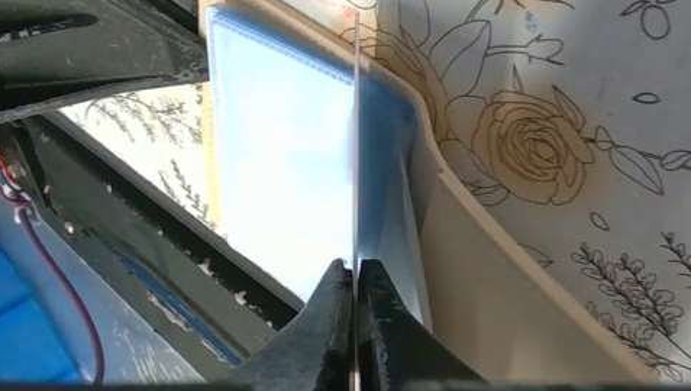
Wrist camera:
Between the point at (675, 317) and the point at (260, 261), the one more in the foreground is the point at (675, 317).
The depth of the point at (331, 191) is 18 cm.
Of the two, the point at (394, 341) and the point at (364, 215), the one nearest the camera is the point at (394, 341).
